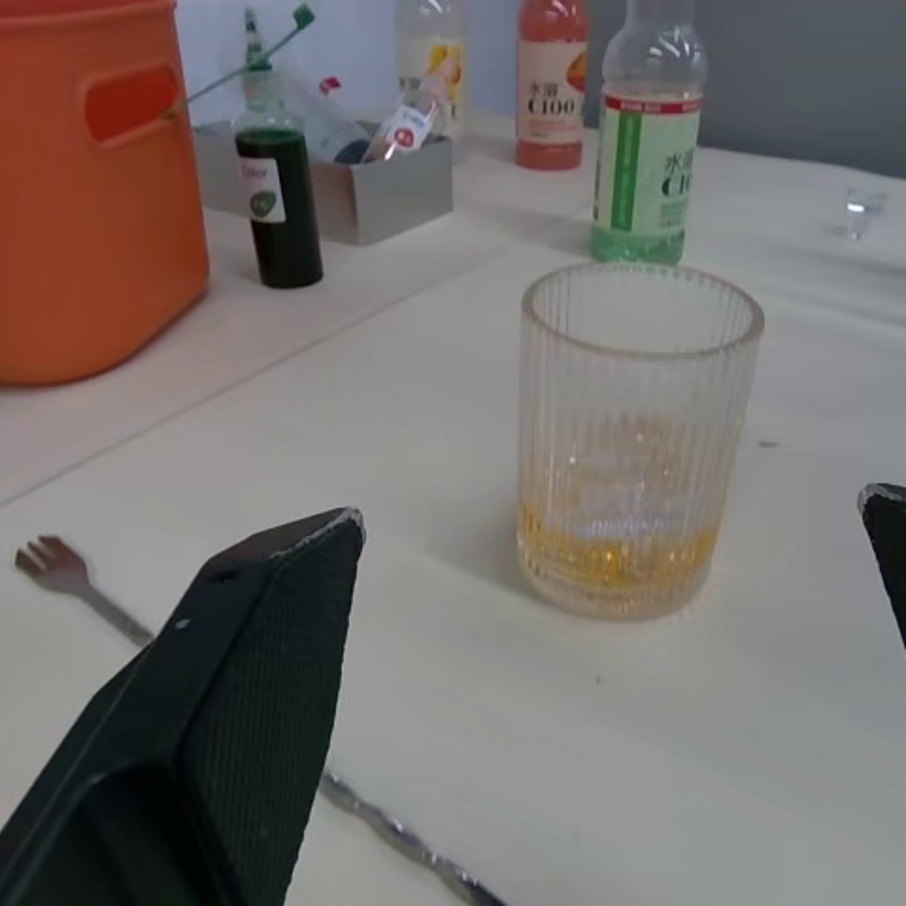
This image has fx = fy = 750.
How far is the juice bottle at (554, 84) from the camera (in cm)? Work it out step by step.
True size ≈ 6.0 cm
Opposite edges: (517, 84), (585, 85)
Size in pixels = sqrt((585 - 517)^2 + (85 - 84)^2) = 68 px
Depth = focal length * true size / size in pixels = 750 * 6.0 / 68 = 66.2 cm
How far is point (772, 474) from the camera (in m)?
0.30
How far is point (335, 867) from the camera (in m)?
0.17
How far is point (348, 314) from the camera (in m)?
0.42
